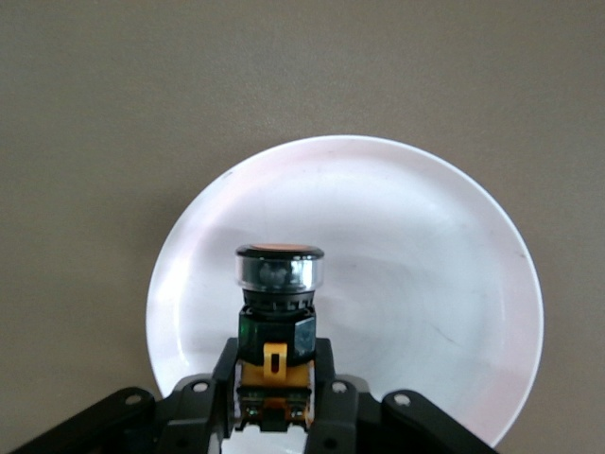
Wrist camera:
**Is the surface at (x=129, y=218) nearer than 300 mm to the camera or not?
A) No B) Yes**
B) Yes

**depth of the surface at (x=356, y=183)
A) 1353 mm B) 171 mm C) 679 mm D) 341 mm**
B) 171 mm

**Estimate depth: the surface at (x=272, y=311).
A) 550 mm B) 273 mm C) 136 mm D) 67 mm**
C) 136 mm

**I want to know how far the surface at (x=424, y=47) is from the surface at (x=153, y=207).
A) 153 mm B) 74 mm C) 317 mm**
A) 153 mm

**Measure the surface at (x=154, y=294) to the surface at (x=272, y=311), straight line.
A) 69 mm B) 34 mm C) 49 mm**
A) 69 mm

